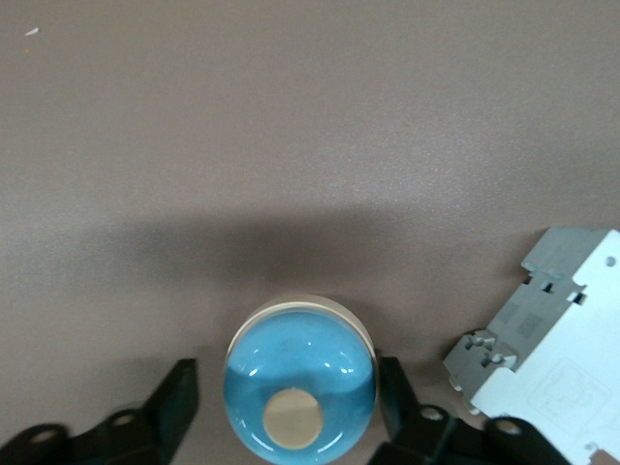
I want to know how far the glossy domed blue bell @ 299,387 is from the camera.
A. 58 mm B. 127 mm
B
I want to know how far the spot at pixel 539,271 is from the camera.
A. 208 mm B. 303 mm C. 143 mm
C
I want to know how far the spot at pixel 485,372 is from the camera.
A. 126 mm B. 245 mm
A
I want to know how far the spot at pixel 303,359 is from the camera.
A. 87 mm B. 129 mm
B
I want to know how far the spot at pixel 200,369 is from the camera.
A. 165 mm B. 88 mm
A
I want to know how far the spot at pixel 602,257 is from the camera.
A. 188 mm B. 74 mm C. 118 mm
C
